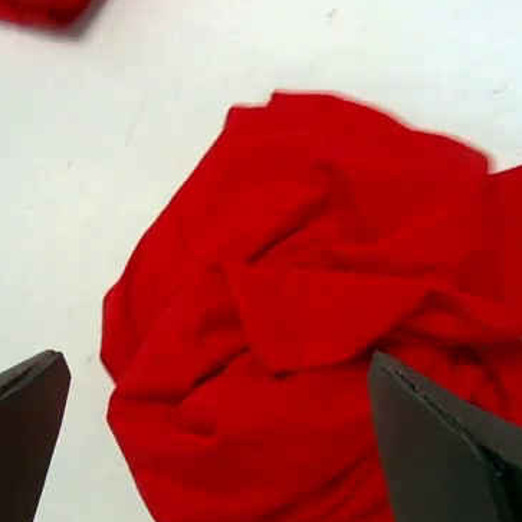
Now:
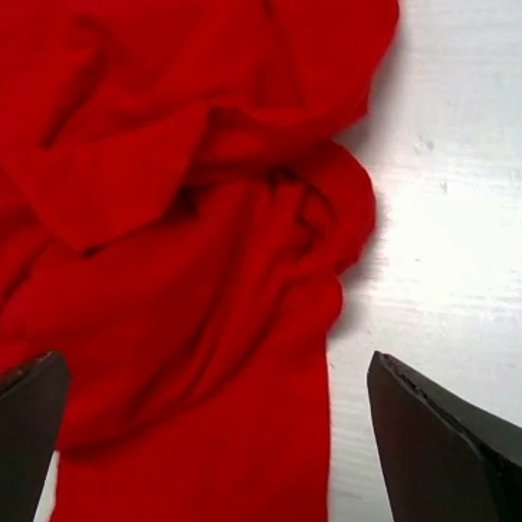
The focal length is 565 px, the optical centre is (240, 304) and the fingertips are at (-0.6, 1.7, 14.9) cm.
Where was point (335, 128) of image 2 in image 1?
out of view
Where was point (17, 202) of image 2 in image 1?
[225, 305]
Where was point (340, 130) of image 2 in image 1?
out of view
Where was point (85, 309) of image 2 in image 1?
[265, 425]
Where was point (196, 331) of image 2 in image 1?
[347, 468]
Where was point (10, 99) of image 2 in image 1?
[234, 209]
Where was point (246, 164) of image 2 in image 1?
[438, 339]
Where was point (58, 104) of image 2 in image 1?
[277, 226]
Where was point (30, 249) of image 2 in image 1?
[227, 351]
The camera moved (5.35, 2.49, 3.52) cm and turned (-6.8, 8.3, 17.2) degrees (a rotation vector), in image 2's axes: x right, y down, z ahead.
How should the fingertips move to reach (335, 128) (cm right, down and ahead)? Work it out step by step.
In image 1: out of view, so can't triangulate
Depth by eye ≈ 26.5 cm
Right of the camera = (x − centre x) × depth / focal length = (335 − 240) × 26.5 / 565 = 4.5 cm
Down from the camera = (y − centre y) × depth / focal length = (128 − 304) × 26.5 / 565 = -8.3 cm
Offset = (right, down, depth) − fingertips = (4.5, -8.3, 26.5) − (-0.6, 1.7, 14.9) = (5.1, -10.0, 11.6) cm
Would closing now pinch that exact spot? no
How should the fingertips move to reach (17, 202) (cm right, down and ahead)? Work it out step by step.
In image 1: (225, 305)
Lens distortion: small
Corrected for the turn = (225, 305) rotated by (6.8, -8.3, -17.2) degrees = (134, 255)
Shift in x = 134 − 17 = 117 px
Pixels from centre = 134 − 240 = -106 px
Depth = (focal length × move right − pixels from centre × move ahead) / shift = (565 × 5.35 − (-106) × 3.52) / 117 = (3022.75 − (-373.12)) / 117 = 3395.87 / 117 = 29.0 cm
Right of the camera = (x − centre x) × depth / focal length = (17 − 240) × 29.0 / 565 = -11.4 cm
Down from the camera = (y − centre y) × depth / focal length = (202 − 304) × 29.0 / 565 = -5.2 cm
Offset = (right, down, depth) − fingertips = (-11.4, -5.2, 29.0) − (-0.6, 1.7, 14.9) = (-10.8, -6.9, 14.1) cm
Would closing now pinch that exact spot? no
